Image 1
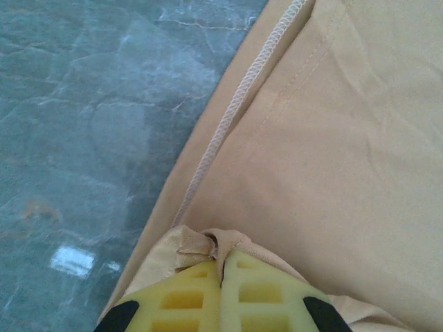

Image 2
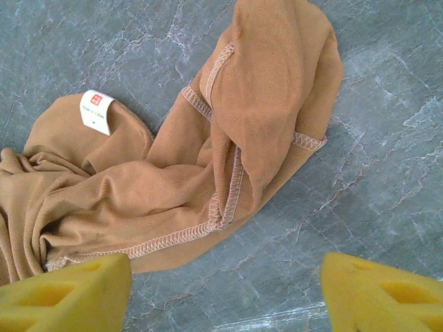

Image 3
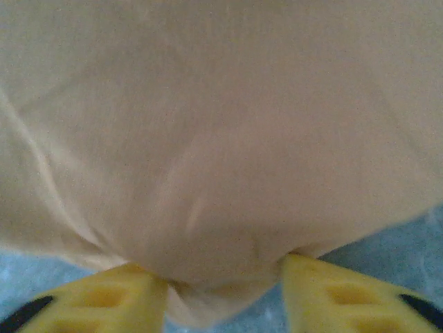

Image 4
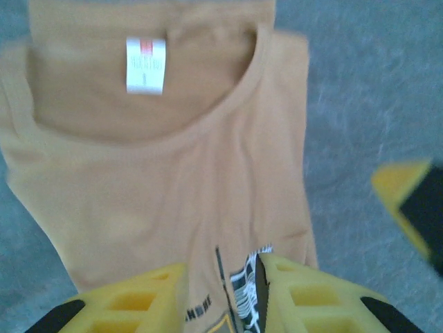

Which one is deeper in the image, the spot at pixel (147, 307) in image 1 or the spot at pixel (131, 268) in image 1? spot at pixel (131, 268) in image 1
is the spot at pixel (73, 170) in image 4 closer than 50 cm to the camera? Yes.
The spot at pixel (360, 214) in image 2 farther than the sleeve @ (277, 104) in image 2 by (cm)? 2.5
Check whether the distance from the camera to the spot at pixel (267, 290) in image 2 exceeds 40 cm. No.
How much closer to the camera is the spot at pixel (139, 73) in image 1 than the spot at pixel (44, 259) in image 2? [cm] 5.7
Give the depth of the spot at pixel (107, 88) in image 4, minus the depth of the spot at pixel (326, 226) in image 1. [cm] 2.8
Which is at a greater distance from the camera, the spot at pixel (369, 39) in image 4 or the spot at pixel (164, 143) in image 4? spot at pixel (369, 39) in image 4
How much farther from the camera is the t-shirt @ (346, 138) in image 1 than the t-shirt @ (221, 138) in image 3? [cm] 8.2
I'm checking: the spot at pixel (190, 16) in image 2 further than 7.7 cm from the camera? Yes.
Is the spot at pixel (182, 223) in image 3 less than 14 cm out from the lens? Yes.
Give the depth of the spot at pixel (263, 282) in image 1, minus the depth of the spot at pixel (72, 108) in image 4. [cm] -11.5
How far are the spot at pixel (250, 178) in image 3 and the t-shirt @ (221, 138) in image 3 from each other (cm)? 1.4
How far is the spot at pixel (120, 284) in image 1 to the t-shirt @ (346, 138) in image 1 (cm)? 15.2
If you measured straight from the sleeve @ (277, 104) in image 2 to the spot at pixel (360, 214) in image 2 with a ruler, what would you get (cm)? 8.6
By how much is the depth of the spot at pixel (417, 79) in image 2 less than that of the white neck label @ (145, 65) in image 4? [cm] 4.6
